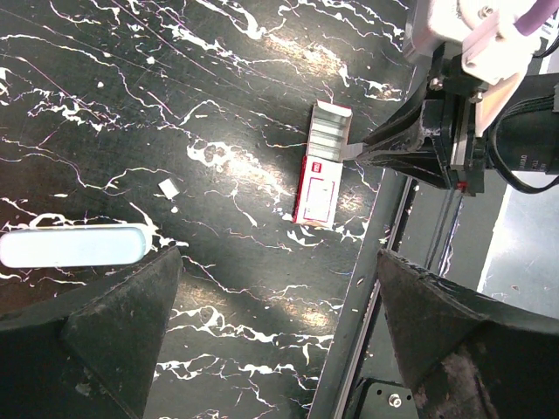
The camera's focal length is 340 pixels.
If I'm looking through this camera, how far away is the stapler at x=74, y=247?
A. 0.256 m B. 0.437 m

A

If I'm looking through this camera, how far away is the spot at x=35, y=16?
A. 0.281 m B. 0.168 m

A

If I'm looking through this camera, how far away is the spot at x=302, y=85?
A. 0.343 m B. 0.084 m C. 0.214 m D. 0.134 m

A

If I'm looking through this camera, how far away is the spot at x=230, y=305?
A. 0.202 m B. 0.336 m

B

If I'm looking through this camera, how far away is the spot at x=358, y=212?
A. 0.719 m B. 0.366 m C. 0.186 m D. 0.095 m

B

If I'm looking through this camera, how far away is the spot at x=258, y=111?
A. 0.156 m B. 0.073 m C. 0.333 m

C

